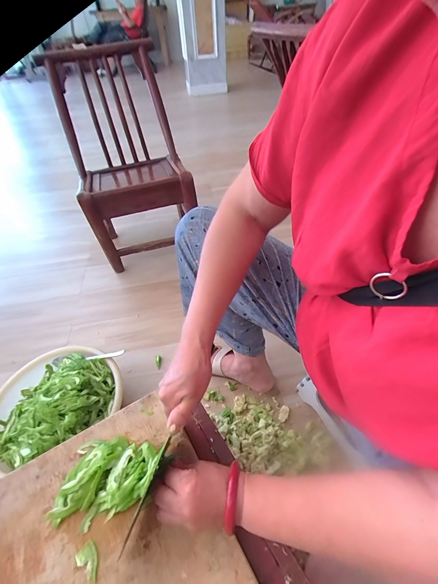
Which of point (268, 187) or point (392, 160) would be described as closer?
point (392, 160)

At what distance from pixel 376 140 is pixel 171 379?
12.92 inches

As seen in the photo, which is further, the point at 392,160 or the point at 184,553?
the point at 184,553

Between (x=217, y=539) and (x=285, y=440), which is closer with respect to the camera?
(x=217, y=539)

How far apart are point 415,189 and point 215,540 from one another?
0.432 meters

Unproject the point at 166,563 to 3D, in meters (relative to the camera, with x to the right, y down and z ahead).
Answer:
(-0.063, 0.326, 0.318)

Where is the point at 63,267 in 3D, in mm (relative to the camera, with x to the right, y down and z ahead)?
(-632, -101, 1073)

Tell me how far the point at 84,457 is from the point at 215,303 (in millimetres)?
299

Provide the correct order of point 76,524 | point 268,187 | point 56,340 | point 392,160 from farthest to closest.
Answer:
point 56,340 > point 76,524 > point 268,187 > point 392,160

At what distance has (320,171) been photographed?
228 millimetres

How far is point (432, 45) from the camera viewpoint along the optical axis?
0.488 ft

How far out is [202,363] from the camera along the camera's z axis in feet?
1.176

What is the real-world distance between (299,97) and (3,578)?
0.612 meters

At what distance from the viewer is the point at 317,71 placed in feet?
0.674

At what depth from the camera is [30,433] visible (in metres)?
0.525

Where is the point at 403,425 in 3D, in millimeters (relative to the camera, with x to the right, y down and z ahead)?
(144, 104, 206)

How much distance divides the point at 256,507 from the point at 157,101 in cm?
106.0

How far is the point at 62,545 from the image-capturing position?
1.092 ft

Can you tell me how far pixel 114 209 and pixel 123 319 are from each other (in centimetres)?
35.8

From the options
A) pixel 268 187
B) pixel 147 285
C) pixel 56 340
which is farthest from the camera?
pixel 147 285

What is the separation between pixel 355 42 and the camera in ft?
0.564

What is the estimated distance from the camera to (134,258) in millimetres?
1023

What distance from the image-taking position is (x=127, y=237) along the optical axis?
4.148 ft
